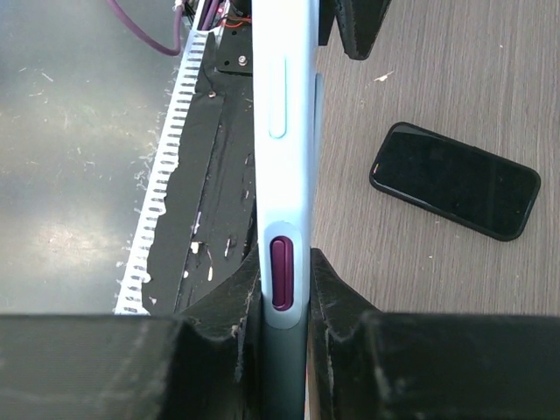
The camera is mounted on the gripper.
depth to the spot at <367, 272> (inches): 14.5
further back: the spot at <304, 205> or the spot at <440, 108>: spot at <440, 108>
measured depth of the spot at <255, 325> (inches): 3.3
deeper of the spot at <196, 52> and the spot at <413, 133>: spot at <196, 52>
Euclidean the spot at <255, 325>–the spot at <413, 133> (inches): 13.5
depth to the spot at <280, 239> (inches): 3.4
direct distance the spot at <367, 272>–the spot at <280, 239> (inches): 11.8
